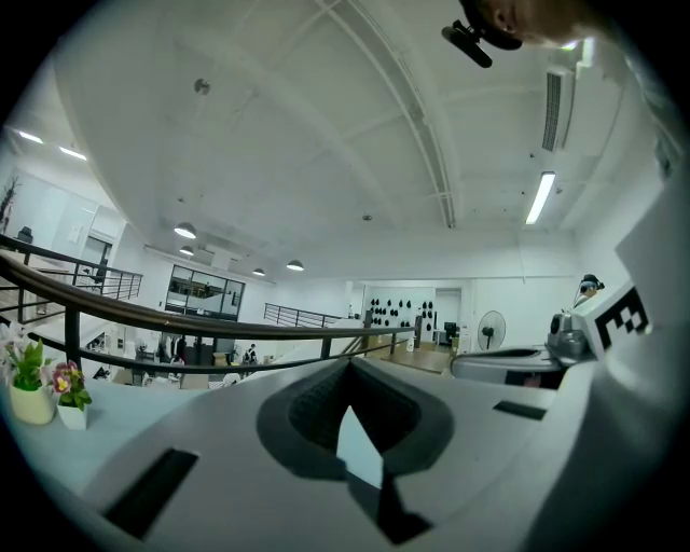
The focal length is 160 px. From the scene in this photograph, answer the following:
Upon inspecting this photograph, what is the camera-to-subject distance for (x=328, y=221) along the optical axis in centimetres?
423.8

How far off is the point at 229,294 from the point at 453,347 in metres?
9.082

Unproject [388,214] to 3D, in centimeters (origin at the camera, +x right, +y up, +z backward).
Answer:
(97.8, 141.6, -345.0)

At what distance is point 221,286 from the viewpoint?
605.9 cm

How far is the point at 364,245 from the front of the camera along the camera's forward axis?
177.36 inches

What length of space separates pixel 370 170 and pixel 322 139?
0.987 meters

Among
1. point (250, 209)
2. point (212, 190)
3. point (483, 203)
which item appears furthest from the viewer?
point (250, 209)

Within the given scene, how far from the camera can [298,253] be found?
6.122 m

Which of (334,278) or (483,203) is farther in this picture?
(334,278)

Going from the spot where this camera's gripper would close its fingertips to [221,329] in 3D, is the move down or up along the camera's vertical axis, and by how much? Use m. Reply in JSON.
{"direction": "down", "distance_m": 0.182}

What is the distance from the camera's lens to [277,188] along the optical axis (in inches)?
123.47

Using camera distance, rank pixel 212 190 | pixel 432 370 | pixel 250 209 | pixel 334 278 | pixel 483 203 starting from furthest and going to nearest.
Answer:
pixel 334 278 > pixel 250 209 > pixel 212 190 > pixel 483 203 > pixel 432 370

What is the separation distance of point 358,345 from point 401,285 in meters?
2.728

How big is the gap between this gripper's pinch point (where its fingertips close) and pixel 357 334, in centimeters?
139.8

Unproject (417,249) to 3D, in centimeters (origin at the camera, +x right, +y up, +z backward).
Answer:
(174.0, 65.3, -367.2)

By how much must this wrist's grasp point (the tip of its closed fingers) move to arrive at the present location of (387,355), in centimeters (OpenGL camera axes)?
(52.4, -93.5, -177.8)

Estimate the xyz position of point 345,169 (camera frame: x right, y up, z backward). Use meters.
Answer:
(0.006, 1.929, -2.610)

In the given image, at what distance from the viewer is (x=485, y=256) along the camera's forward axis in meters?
2.772

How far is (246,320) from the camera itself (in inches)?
258.88

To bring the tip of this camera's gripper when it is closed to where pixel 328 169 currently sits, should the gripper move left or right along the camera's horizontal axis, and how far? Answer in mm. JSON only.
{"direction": "left", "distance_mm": 316}

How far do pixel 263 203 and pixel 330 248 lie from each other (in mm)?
2412

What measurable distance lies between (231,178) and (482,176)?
4.811 m

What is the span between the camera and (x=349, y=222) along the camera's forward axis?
4.173 meters

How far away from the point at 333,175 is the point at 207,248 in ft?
17.588

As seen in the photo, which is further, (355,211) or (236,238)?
(236,238)

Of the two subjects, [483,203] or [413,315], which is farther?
[413,315]

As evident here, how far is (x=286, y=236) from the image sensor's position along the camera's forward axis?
5.192m
